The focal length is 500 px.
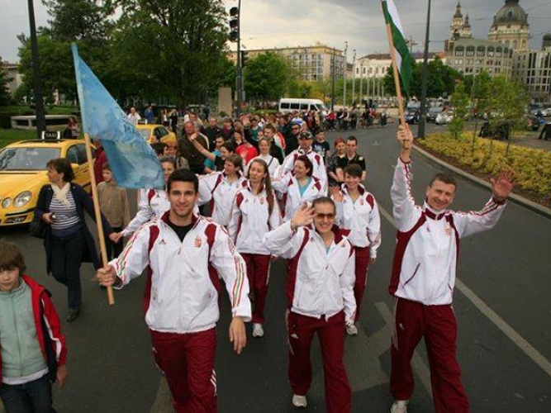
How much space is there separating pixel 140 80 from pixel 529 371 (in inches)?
1770

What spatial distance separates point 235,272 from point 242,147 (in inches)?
257

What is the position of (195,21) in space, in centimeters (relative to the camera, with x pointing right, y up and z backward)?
(-440, 1015, -2750)

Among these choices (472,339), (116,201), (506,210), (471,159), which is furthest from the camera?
(471,159)

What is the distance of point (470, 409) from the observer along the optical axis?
3994mm

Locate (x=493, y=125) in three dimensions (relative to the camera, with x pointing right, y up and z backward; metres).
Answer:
(8.21, 3.06, -18.67)

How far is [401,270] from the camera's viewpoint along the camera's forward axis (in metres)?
3.84

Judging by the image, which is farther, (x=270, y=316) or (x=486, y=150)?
(x=486, y=150)

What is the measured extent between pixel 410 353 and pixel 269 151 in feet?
18.8

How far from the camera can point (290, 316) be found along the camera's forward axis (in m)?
3.86

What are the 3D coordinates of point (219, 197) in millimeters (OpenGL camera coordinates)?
(-705, 109, -6284)

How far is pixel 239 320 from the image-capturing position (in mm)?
3095

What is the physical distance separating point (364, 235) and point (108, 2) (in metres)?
25.9

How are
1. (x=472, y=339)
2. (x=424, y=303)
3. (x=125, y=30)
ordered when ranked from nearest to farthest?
(x=424, y=303), (x=472, y=339), (x=125, y=30)

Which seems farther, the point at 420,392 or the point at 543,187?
the point at 543,187

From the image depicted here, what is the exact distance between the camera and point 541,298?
21.0ft

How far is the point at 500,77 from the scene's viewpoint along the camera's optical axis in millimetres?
19269

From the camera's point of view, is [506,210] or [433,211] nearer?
[433,211]

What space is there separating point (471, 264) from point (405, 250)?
4476 mm

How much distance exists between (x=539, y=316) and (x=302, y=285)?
3.65 m

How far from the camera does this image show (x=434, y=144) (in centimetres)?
2565

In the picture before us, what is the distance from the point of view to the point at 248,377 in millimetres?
4465

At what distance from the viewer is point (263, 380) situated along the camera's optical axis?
4400mm
